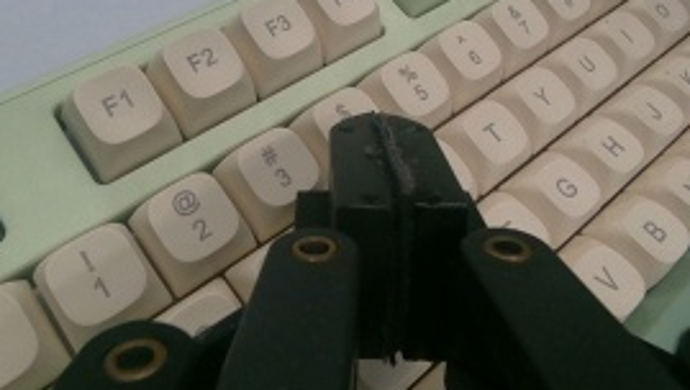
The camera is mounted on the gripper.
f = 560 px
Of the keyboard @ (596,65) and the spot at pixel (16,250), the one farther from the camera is the keyboard @ (596,65).
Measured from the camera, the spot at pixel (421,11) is 14.1 centimetres away.
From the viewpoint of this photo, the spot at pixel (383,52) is 13.3 centimetres away.
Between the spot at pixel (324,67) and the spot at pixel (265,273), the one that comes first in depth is the spot at pixel (265,273).
